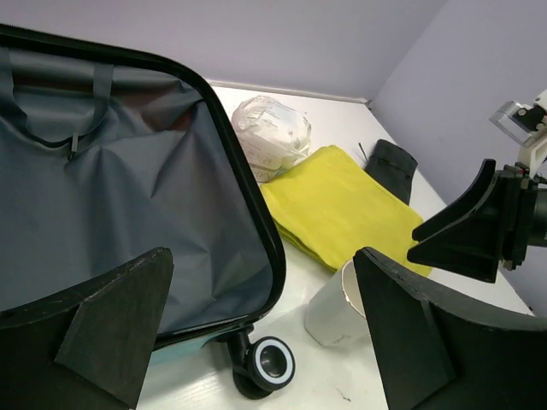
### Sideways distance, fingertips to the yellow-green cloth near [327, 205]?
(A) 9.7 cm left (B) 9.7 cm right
B

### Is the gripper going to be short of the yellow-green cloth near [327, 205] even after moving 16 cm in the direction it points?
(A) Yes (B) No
A

